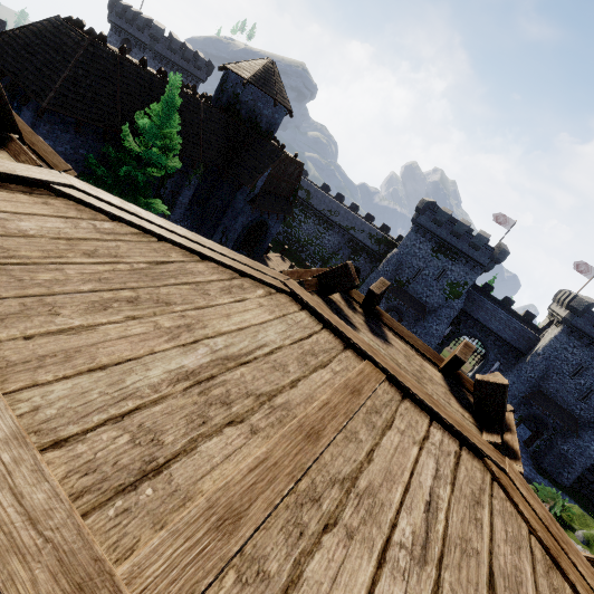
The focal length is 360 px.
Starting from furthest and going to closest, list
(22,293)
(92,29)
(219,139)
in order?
(219,139) > (92,29) > (22,293)

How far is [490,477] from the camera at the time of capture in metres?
2.95

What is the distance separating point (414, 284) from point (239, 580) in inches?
1840

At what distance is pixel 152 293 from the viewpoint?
2.52 m

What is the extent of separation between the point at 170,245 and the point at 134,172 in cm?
1601

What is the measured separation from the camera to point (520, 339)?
141ft

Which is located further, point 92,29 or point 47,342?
point 92,29

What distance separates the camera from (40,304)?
190cm

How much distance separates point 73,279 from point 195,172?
24063 mm

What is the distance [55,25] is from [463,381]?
23.6 meters

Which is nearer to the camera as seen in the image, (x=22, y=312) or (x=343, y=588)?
(x=343, y=588)

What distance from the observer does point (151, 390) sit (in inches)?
71.8

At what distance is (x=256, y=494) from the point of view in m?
1.63

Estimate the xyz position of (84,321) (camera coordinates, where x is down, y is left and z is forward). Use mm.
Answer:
(129, 1159, 1971)

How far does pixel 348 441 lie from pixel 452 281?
45.1 meters

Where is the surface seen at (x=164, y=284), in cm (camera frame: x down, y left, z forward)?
(-10, 101, 274)

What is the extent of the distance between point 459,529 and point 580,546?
1358 inches

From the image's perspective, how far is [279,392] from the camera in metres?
2.39

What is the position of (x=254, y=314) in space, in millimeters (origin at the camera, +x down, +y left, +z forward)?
(145, 366, 3070)

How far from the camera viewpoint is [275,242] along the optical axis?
2173 inches

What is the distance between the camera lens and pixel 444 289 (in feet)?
144

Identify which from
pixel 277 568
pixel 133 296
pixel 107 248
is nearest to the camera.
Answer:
pixel 277 568

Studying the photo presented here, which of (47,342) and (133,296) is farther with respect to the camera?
(133,296)
